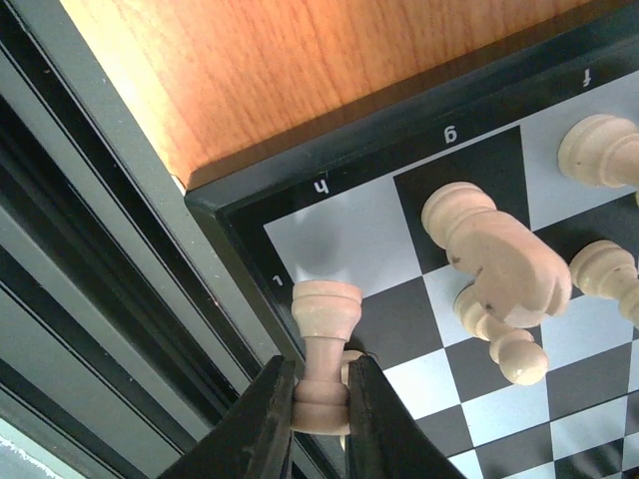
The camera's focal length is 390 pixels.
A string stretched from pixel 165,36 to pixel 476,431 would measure 6.5 in.
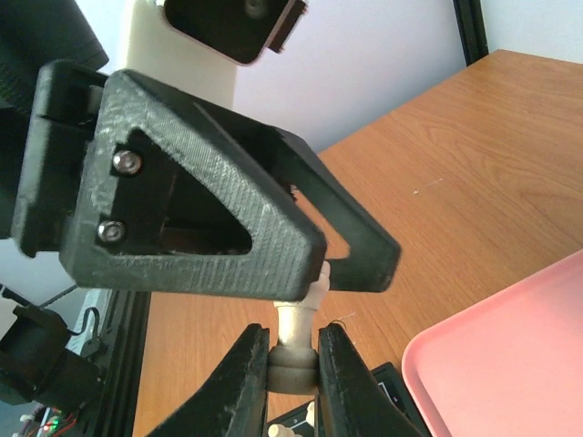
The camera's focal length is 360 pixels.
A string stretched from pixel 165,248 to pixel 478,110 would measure 20.7 in.
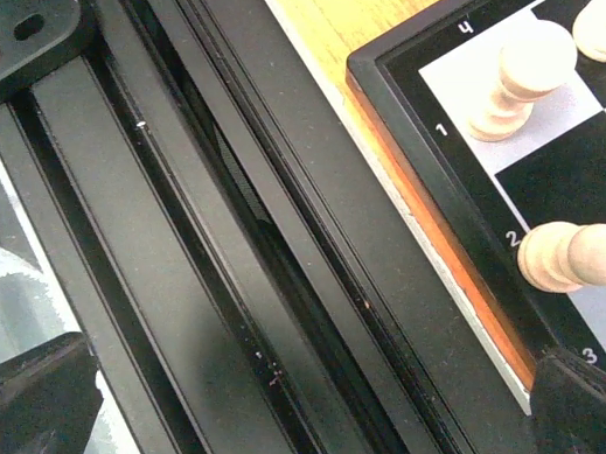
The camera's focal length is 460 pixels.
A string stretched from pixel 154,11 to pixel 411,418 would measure 6.6 in.
